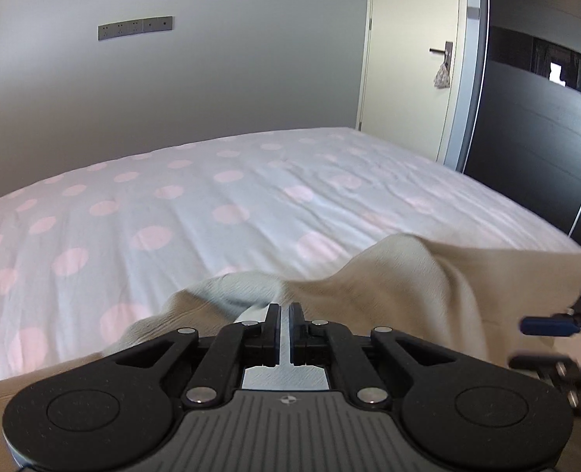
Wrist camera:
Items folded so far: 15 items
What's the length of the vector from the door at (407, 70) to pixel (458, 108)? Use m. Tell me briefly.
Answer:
Going straight from the door at (407, 70) to pixel (458, 108) covers 0.50 metres.
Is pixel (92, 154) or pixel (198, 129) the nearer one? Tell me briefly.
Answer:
The nearer to the camera, of pixel (92, 154) and pixel (198, 129), is pixel (92, 154).
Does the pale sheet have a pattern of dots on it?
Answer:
Yes, pink dots
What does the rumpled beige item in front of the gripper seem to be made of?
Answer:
Soft fabric
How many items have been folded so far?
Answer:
15 items
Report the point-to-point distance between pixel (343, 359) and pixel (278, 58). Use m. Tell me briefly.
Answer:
The distance separating pixel (343, 359) and pixel (278, 58) is roughly 2.02 metres.
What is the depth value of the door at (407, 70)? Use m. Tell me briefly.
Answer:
Looking through the camera, the door at (407, 70) is about 1.76 metres away.
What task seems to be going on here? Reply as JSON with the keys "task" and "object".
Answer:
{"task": "handling or arranging fabric on a bed", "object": "beige cloth item"}
